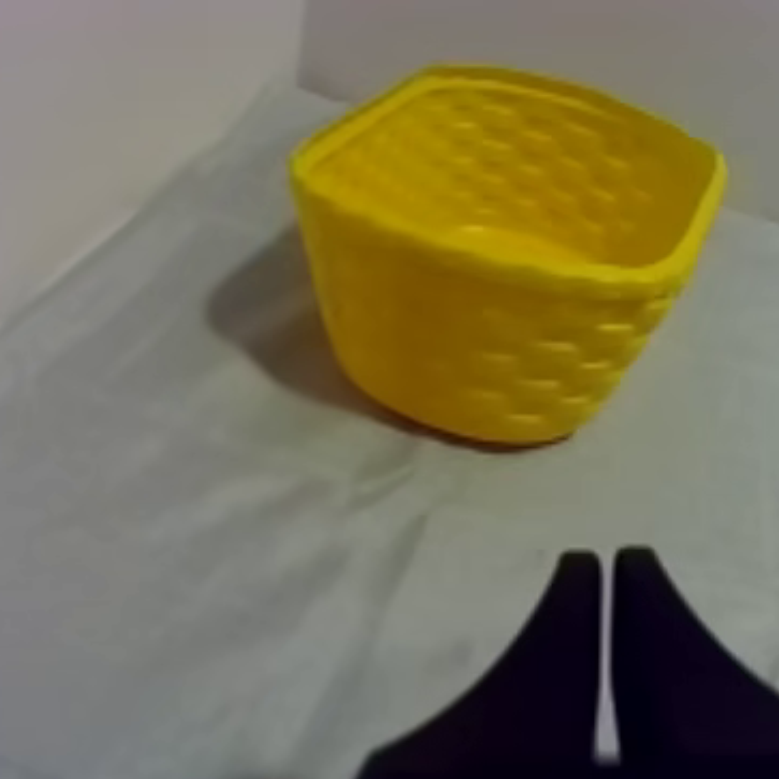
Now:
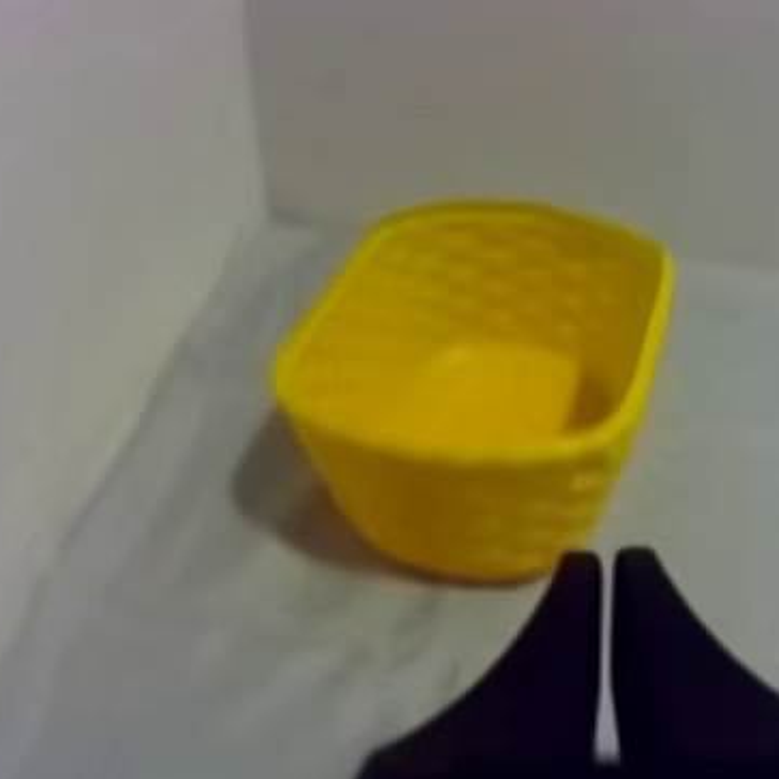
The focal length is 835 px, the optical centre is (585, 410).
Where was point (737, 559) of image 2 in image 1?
[745, 478]
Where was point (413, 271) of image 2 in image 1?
[449, 130]
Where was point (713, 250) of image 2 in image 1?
[746, 201]
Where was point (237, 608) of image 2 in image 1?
[184, 420]
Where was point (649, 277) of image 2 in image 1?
[697, 175]
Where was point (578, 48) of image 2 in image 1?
out of view
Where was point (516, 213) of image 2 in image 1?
[568, 94]
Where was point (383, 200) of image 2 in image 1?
hidden
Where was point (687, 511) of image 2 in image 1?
[697, 423]
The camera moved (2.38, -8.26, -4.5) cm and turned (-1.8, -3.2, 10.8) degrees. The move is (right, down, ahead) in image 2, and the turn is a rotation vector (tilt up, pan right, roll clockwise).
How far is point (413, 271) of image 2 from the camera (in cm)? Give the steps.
Same point in image 1: (449, 130)
Lens distortion: too large to triangulate
Depth: about 54.3 cm
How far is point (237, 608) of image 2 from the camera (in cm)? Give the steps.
Same point in image 1: (184, 420)
Lens distortion: too large to triangulate
Depth: about 42.3 cm
